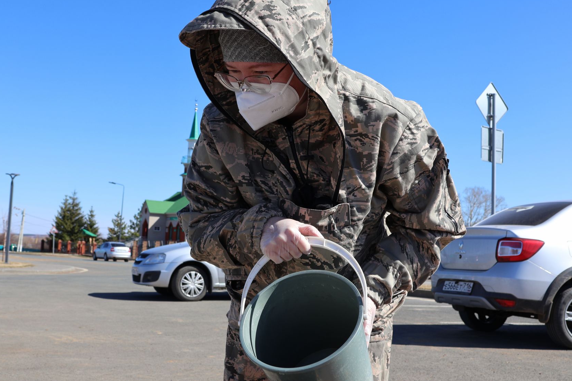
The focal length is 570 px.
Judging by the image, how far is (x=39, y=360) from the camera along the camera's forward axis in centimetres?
493

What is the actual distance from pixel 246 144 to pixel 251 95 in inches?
7.8

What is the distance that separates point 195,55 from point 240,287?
0.85 meters

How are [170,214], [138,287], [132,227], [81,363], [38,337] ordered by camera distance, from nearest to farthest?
1. [81,363]
2. [38,337]
3. [138,287]
4. [170,214]
5. [132,227]

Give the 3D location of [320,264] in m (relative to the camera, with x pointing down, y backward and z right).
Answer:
(0.24, -1.82, 0.11)

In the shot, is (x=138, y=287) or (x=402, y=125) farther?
(x=138, y=287)

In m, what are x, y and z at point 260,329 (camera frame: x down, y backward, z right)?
(0.40, -1.62, -0.07)

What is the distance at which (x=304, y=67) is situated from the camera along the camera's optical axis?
1.66 meters

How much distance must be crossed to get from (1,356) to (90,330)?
5.16 ft

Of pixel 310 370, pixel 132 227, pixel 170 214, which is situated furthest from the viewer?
pixel 132 227

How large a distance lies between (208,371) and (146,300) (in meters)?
5.64

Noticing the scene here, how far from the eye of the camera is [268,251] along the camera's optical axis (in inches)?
63.2

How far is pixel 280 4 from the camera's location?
1.69 m

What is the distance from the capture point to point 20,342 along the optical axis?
5743mm

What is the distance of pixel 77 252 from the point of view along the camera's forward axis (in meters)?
60.9

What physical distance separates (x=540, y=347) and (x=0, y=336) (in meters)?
5.77

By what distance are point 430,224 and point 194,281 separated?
8.74 meters

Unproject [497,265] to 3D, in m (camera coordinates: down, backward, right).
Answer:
(0.80, -6.03, 2.26)

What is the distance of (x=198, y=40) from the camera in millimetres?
1991

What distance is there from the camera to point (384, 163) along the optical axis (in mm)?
1828

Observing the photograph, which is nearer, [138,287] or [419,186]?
[419,186]

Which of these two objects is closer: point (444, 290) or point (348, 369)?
point (348, 369)

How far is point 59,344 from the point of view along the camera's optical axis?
5.70m
